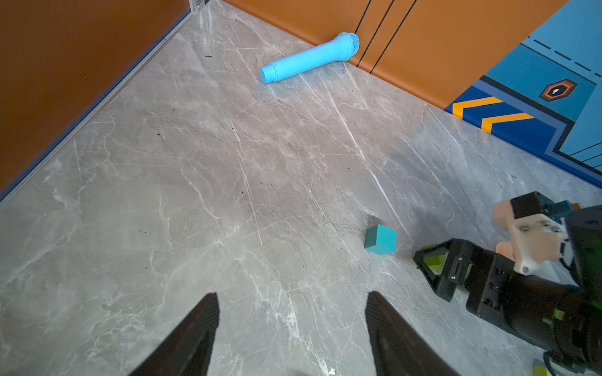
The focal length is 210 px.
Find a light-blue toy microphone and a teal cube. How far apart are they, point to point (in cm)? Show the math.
Light-blue toy microphone: pixel (337, 50), depth ≈ 42.5 cm
Teal cube: pixel (379, 243), depth ≈ 28.6 cm
Gap in the image plane ≈ 32.9 cm
Depth gap = 42.5 - 28.6 = 13.9 cm
Distance = sqrt(gap in the image plane^2 + depth gap^2) = sqrt(32.9^2 + 13.9^2) = 35.7 cm
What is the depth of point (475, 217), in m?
0.39
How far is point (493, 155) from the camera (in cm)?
46.9
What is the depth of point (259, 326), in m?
0.24
